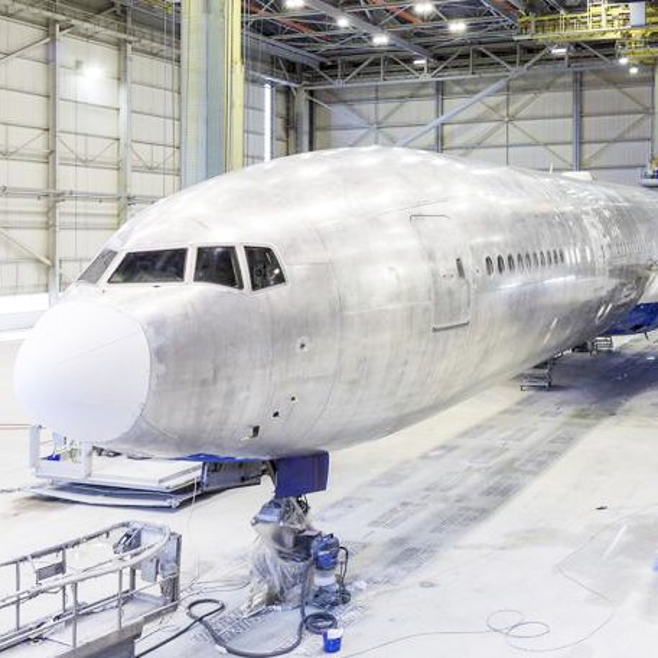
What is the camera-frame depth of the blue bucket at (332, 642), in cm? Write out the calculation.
Opposite edges: (332, 628), (332, 654)
Actual span across the line of sight ≈ 24.3 cm
Span in pixels = 654 - 628 = 26 px
Focal length ≈ 950 px
Distance from the camera = focal length · actual span / span in pixels = 950 · 24.3 / 26 = 887.9 cm
